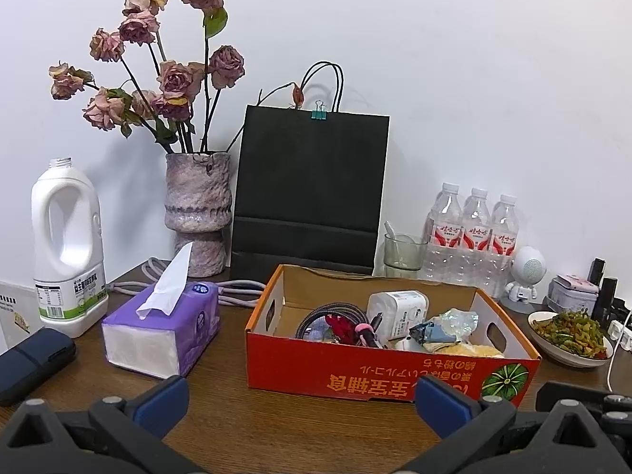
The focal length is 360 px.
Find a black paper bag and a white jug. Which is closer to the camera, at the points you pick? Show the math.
Black paper bag: at (309, 190), depth ≈ 59.3 cm
White jug: at (66, 252), depth ≈ 41.6 cm
Compare the depths: 41.6 < 59.3
Answer: white jug
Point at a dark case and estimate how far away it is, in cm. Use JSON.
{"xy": [25, 364], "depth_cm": 30.9}
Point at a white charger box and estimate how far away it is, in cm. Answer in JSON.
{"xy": [397, 307], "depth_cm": 47.3}
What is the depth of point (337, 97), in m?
0.623
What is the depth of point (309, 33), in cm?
58.1
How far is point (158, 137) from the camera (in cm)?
56.2
